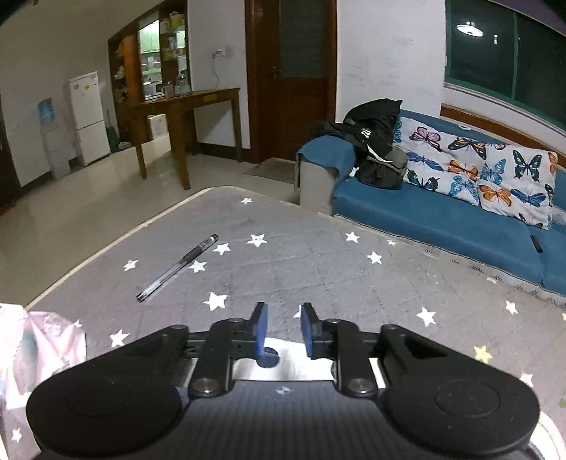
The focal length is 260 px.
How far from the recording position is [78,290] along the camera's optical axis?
27.8 centimetres

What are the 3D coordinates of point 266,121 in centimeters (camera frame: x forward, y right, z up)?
(231.3, -14.7, 117.1)

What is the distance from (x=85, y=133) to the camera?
9.188ft

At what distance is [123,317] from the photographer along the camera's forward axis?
0.252m

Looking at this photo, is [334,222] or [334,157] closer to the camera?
[334,222]

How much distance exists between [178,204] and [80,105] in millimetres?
3915

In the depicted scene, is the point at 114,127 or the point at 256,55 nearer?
the point at 256,55

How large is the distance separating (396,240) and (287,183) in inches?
69.60

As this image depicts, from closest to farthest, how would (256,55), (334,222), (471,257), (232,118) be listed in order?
(334,222) → (471,257) → (256,55) → (232,118)

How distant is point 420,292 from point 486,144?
151.4 centimetres

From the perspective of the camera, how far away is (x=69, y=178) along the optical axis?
273.9cm

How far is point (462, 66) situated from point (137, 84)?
164.79 inches

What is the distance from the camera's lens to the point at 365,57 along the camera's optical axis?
144.1 centimetres

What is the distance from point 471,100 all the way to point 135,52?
431.8cm

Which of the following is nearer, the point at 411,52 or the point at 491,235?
the point at 491,235

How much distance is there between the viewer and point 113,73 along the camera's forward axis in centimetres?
291.7

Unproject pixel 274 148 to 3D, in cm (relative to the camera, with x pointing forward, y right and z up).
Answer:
(241.5, -7.7, 92.7)

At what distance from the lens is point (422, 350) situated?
0.070m

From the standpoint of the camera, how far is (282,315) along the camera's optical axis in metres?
0.261

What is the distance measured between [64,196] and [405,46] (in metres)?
3.603

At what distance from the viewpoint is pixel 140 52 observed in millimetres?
2754

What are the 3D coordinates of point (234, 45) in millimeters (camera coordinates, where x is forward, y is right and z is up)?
(1890, -447, 1844)

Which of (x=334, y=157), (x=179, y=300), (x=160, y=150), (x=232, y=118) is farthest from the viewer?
(x=160, y=150)
